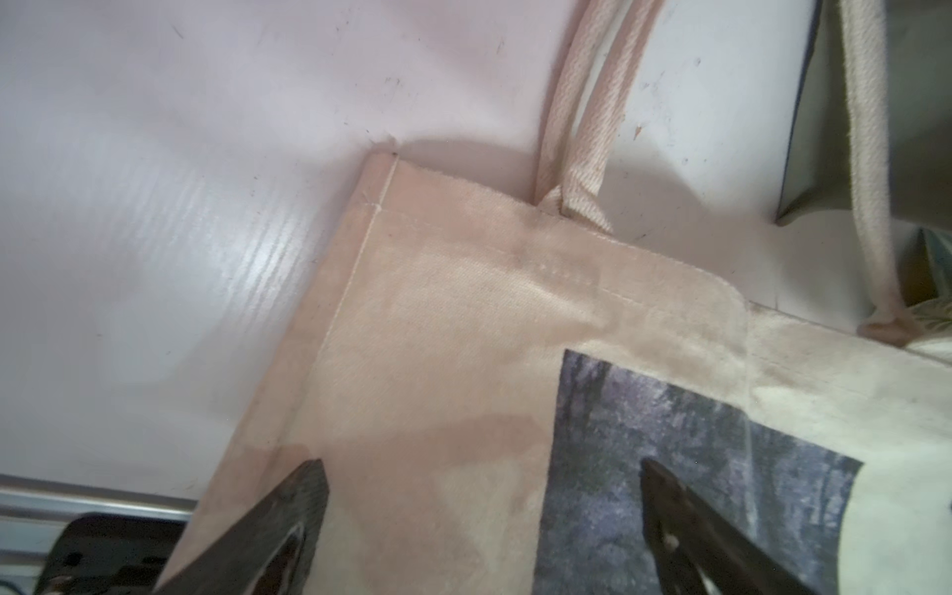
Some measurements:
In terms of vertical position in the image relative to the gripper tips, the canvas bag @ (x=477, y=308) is further up.
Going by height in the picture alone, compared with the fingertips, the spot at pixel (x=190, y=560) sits lower.
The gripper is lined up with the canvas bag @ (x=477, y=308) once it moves 0.0 centimetres left and 2.9 centimetres up.
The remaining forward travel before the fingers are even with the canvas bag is 4.3 centimetres.
